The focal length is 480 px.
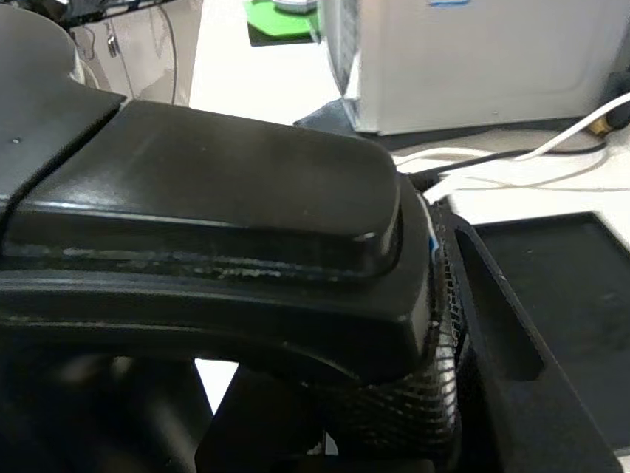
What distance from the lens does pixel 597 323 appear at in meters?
0.38

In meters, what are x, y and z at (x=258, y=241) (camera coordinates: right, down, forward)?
(-0.007, 0.001, 0.058)

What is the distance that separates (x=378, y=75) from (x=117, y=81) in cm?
124.5

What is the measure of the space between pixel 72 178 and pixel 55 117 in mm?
15

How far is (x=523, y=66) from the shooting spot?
0.58 metres

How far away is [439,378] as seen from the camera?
6.3 cm

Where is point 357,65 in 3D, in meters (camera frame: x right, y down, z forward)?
(0.052, -0.200, 0.560)

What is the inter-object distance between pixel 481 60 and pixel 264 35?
0.55 m

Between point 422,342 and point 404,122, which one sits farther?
point 404,122

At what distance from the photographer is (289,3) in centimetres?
102.5

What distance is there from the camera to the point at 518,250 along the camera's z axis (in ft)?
1.47

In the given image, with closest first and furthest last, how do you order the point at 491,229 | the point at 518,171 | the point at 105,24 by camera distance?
the point at 491,229 → the point at 518,171 → the point at 105,24

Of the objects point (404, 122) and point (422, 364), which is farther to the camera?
point (404, 122)

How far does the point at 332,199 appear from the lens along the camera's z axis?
0.210 ft

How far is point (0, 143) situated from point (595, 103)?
2.347 feet

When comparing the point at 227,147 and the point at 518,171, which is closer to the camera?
the point at 227,147

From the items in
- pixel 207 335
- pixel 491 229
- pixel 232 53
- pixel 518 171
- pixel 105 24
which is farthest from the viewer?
pixel 105 24

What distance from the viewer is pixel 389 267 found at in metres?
0.06

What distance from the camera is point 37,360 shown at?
64 millimetres

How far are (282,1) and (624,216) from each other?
0.82 m

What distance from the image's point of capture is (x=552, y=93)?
23.75 inches

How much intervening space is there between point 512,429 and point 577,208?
1.718ft

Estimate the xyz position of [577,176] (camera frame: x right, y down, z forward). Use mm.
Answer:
(319, -73, 558)
